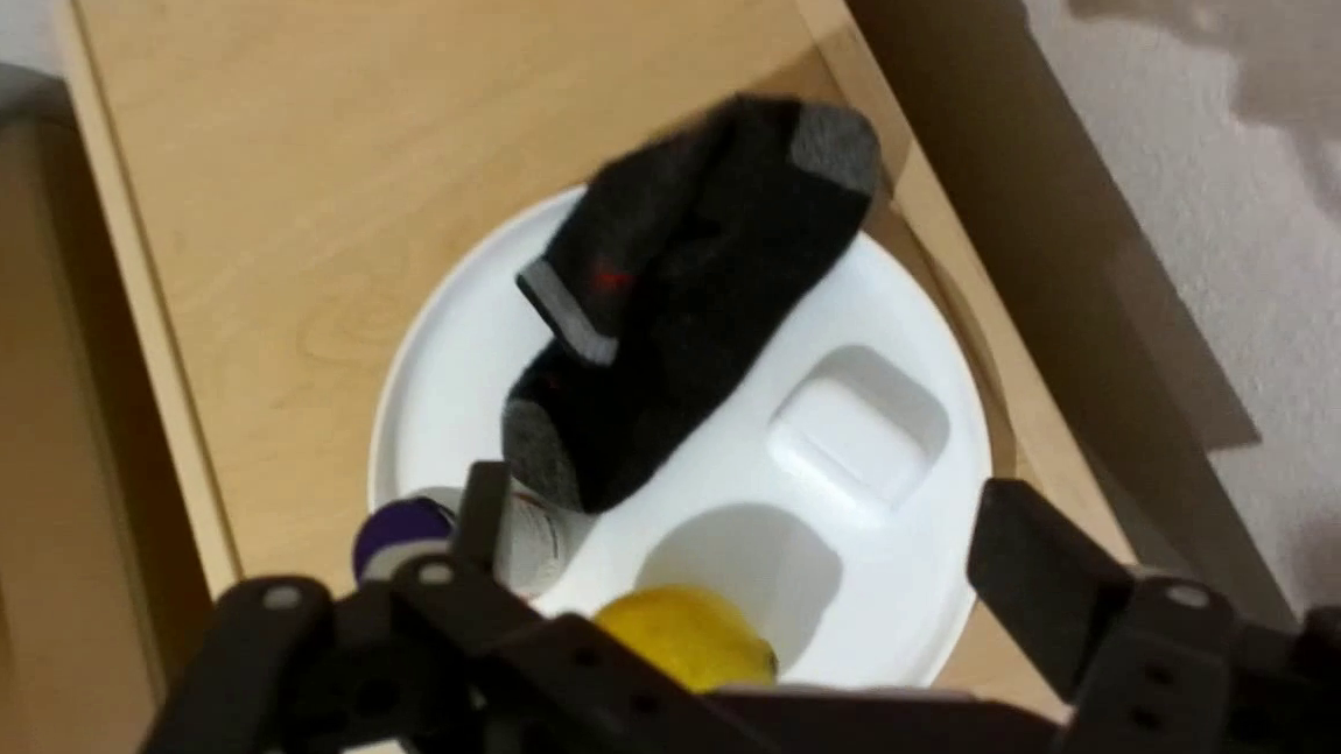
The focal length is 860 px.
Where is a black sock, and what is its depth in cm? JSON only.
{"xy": [597, 421], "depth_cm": 36.4}
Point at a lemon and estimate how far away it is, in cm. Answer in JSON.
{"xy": [674, 621], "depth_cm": 32.8}
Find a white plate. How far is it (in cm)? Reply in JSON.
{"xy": [820, 540], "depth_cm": 35.8}
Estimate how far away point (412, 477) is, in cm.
41.1
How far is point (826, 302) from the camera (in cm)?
36.4
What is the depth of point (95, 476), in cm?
51.0
